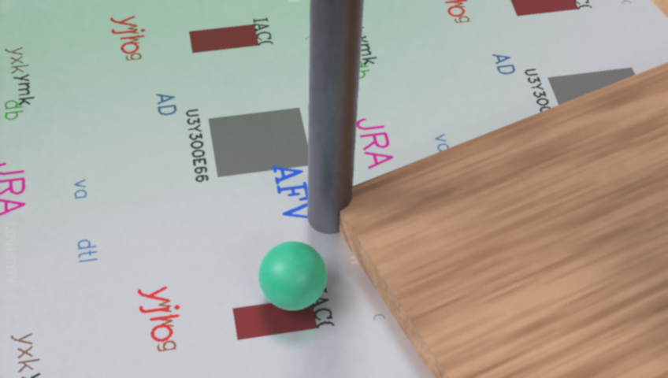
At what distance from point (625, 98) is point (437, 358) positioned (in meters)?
0.18

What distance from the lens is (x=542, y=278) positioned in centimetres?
50.7

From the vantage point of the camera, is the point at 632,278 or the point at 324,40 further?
the point at 632,278

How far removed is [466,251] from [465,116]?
9.5 centimetres

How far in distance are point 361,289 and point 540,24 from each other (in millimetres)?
196

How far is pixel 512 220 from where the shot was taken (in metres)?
0.53

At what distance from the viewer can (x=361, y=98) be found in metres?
0.59

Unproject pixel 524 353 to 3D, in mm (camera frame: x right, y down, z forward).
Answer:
(78, 68, 484)

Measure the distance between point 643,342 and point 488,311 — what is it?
65 mm

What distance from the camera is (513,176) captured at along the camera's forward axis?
54.2 centimetres

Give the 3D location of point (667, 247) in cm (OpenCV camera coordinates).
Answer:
(14.7, 2.6, 51.9)

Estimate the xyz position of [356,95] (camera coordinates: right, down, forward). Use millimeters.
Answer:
(9, -38, 475)

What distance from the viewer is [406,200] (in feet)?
1.75

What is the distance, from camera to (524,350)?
48.5 cm

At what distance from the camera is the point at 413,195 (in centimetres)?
53.4

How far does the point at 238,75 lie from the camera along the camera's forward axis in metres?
0.60

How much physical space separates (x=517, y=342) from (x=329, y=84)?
0.13m

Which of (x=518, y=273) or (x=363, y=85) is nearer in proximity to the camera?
(x=518, y=273)

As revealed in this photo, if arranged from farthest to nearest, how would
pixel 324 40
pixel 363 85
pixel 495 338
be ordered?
pixel 363 85 > pixel 495 338 > pixel 324 40

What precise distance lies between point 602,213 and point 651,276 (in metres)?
0.04

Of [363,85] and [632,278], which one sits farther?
[363,85]

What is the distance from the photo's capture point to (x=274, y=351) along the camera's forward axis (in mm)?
500

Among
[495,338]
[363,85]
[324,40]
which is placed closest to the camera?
[324,40]
